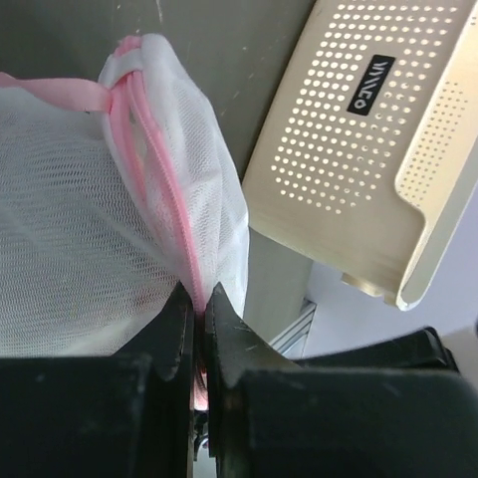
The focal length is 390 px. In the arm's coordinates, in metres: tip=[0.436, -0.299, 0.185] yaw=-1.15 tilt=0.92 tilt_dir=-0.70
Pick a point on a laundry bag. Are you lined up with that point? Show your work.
Laundry bag: at (57, 203)
Spot straight below the gripper: (3, 188)
Gap right in the image ≈ -0.026 m (measured parallel to the ground, though from here the point appears right of the landing spot)
Gap up in the image ≈ 0.031 m (measured parallel to the ground, though from here the point appears below the landing spot)
Image right, in the arm's axes = (cos(yaw), sin(yaw)) = (cos(-1.15), sin(-1.15)) = (0.408, -0.913)
Image up, in the arm's axes = (-sin(yaw), cos(yaw)) = (0.913, 0.408)
Move = gap right × image right + gap up × image up = -0.026 × (0.408, -0.913) + 0.031 × (0.913, 0.408) = (0.018, 0.036) m
Target = tip + move = (0.436, -0.299) + (0.018, 0.036) = (0.454, -0.263) m
Length of the move = √(0.018² + 0.036²) = 0.040 m
Lined up (within 0.02 m)? 0.040 ≥ 0.02, so no
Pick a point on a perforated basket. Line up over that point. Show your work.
Perforated basket: at (390, 84)
Spot straight below the gripper: (3, 188)
Gap right in the image ≈ 0.305 m
Gap up in the image ≈ 0.039 m
Image right, in the arm's axes = (cos(yaw), sin(yaw)) = (cos(-1.15), sin(-1.15)) = (0.408, -0.913)
Image up, in the arm's axes = (-sin(yaw), cos(yaw)) = (0.913, 0.408)
Move = gap right × image right + gap up × image up = 0.305 × (0.408, -0.913) + 0.039 × (0.913, 0.408) = (0.160, -0.263) m
Target = tip + move = (0.436, -0.299) + (0.160, -0.263) = (0.596, -0.562) m
Length of the move = √(0.160² + (-0.263)²) = 0.308 m
Already lined up (within 0.02 m)? 0.308 ≥ 0.02, so no
